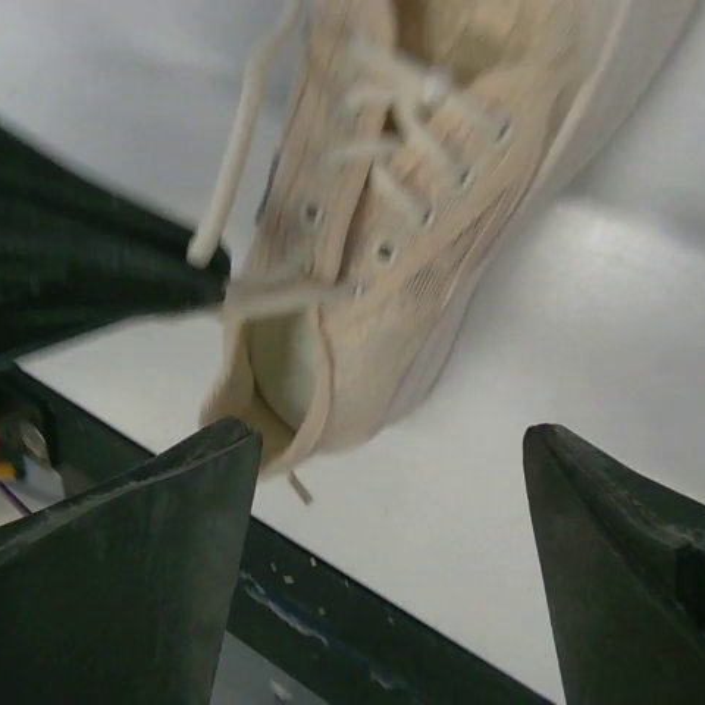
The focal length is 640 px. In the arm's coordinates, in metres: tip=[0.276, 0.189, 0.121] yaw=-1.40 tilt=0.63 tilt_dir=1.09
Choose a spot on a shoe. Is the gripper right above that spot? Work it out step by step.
Shoe: at (461, 99)
Spot straight below the gripper: (542, 274)
Gap right in the picture ~ -0.014 m
Gap up in the picture ~ 0.065 m
Picture right, in the arm's axes = (cos(yaw), sin(yaw)) = (cos(-1.40), sin(-1.40)) = (0.170, -0.985)
Picture up, in the arm's axes = (-sin(yaw), cos(yaw)) = (0.985, 0.170)
Move = gap right * picture right + gap up * picture up = -0.014 * (0.170, -0.985) + 0.065 * (0.985, 0.170) = (0.062, 0.025) m
Goal = tip + move = (0.276, 0.189) + (0.062, 0.025) = (0.338, 0.214) m
Length of the move = sqrt(0.062**2 + 0.025**2) = 0.067 m
Lined up (within 0.02 m)? 0.067 >= 0.02, so no
